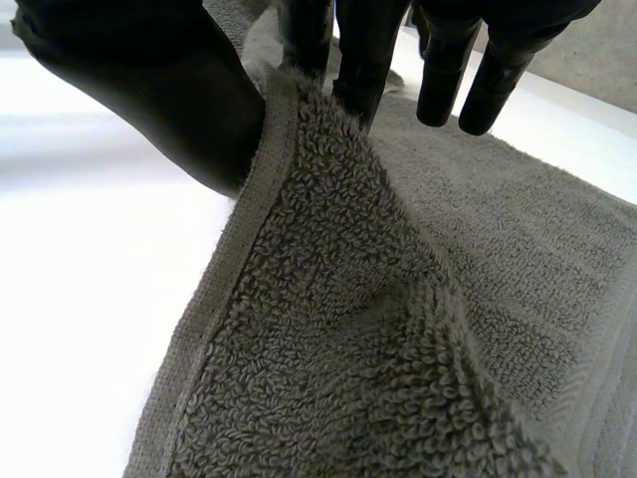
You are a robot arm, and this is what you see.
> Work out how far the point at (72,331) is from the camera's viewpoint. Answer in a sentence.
The point at (72,331) has a depth from the camera of 14.8 cm.
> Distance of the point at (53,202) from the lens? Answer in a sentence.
In this image, the depth of the point at (53,202) is roughly 19.5 cm.
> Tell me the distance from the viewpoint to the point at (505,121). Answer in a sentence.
The camera is separated from the point at (505,121) by 43.3 cm.
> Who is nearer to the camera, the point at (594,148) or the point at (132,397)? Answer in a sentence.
In this photo, of the point at (594,148) and the point at (132,397), the one closer to the camera is the point at (132,397).
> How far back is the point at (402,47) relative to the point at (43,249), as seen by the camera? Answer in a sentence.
Subtracting the depth of the point at (43,249) from that of the point at (402,47) gives 48.6 cm.
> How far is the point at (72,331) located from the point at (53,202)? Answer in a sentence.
A string stretched from the point at (72,331) to the point at (53,202) would measure 8.0 cm.
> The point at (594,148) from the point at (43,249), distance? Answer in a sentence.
The estimated distance from the point at (43,249) to the point at (594,148) is 49.6 cm.
